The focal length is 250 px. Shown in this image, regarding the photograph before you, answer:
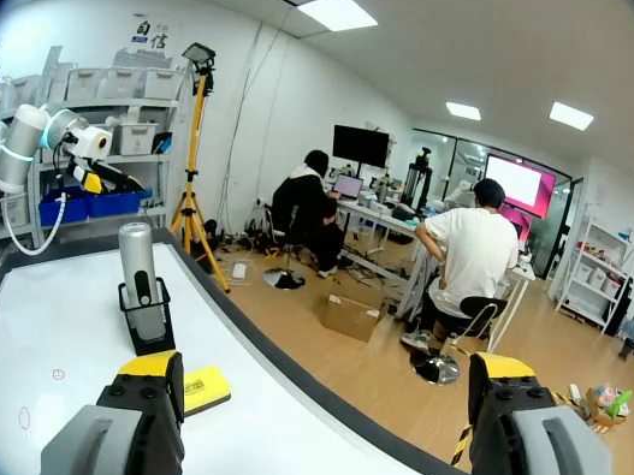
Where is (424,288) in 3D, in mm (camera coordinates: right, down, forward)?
(791, 370, 1736)

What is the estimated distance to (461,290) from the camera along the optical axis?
1.168 m

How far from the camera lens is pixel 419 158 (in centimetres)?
396.4

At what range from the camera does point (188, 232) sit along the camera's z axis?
6.102ft

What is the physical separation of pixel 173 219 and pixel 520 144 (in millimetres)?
6098

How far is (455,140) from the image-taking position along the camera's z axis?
186.86 inches

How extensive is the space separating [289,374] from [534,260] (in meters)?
6.051

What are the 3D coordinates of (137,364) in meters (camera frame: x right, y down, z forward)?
(-0.067, 0.046, 0.068)

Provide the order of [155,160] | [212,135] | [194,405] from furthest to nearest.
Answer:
[212,135] → [155,160] → [194,405]

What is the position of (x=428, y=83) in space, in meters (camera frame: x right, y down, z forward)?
(1.716, -2.436, 3.164)

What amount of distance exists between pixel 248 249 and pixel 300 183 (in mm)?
1182

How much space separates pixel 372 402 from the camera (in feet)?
3.630

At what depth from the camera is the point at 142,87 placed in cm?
132.7

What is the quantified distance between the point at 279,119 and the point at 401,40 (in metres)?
1.816

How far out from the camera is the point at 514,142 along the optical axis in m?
3.949

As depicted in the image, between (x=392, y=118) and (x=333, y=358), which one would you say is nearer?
(x=333, y=358)

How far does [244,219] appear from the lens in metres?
3.021

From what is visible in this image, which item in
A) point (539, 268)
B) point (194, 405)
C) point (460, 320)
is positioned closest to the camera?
point (194, 405)

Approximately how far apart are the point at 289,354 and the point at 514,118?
470.4 cm

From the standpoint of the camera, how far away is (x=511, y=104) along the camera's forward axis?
100.79 inches

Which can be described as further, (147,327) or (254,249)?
(254,249)

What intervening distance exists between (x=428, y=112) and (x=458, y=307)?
4779 mm

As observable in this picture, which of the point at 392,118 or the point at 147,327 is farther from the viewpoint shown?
the point at 392,118
